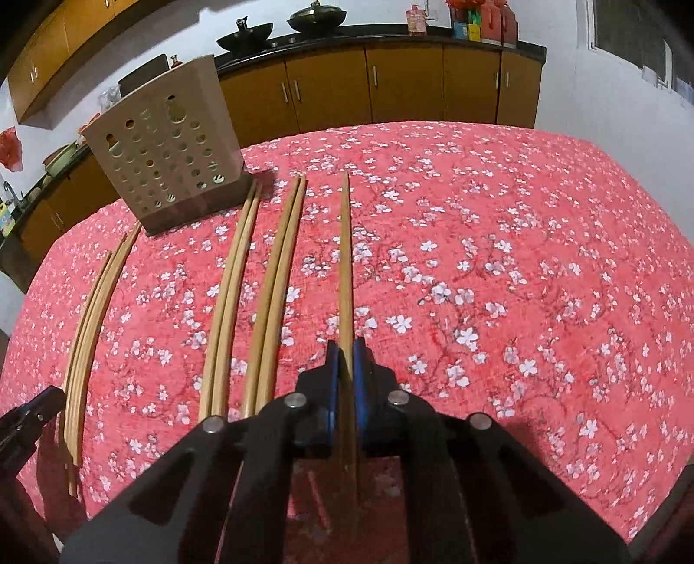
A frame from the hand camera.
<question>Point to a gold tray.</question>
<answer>Not in view.</answer>
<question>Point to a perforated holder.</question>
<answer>(167, 159)</answer>
